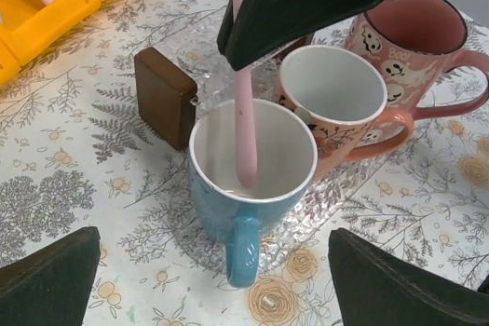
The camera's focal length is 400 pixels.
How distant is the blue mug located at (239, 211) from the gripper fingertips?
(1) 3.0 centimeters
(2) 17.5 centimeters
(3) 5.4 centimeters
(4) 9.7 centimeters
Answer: (4)
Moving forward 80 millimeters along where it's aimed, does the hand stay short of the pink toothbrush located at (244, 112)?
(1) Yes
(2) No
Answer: (1)
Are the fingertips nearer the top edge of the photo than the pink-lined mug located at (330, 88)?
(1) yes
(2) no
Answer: (2)
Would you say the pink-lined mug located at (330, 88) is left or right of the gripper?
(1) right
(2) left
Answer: (1)
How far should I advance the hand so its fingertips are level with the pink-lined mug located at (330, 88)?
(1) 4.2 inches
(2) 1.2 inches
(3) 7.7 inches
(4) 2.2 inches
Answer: (3)
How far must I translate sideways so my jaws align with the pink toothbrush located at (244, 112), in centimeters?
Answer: 1.6 centimeters to the right
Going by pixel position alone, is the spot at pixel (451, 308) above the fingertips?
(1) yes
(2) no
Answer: (2)
